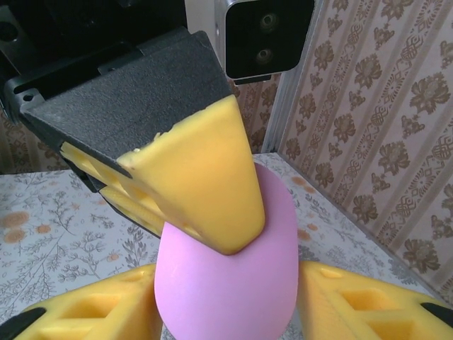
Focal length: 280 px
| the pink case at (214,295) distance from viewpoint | 7 centimeters. |
